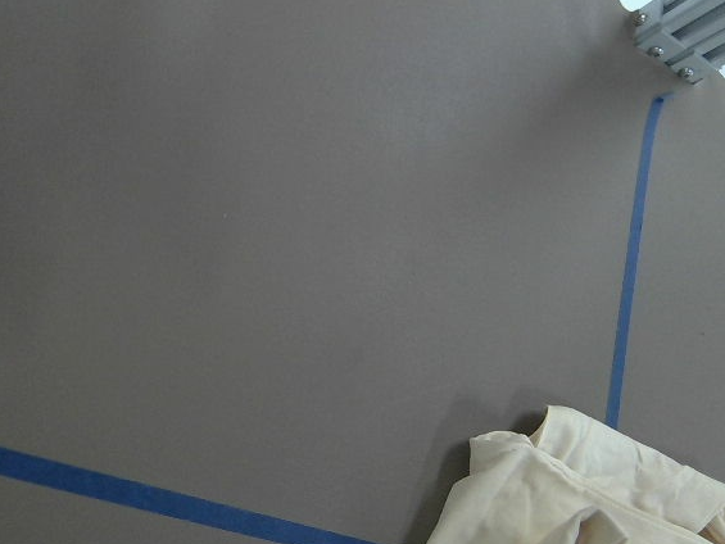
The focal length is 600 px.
Based on this photo, what's the distance between the spot at (266, 409) and the spot at (433, 389)?
A. 0.150 m B. 0.091 m C. 0.056 m D. 0.247 m
=> B
Range to the spot at (266, 409)?
A. 0.177 m B. 0.277 m C. 0.113 m
=> B
How far do you reckon the spot at (408, 372) is from the spot at (202, 41)?
A. 0.199 m B. 0.049 m C. 0.078 m D. 0.124 m
=> A
Tell me how far into the scene the spot at (497, 452) sits, measured from the camera.
A. 0.136 m B. 0.308 m C. 0.205 m D. 0.091 m
=> B
What is the depth value of the spot at (408, 372)?
A. 0.313 m B. 0.900 m C. 0.530 m
=> A
I want the one farther from the camera, the spot at (234, 483) or the spot at (433, 389).
A. the spot at (234, 483) B. the spot at (433, 389)
=> B
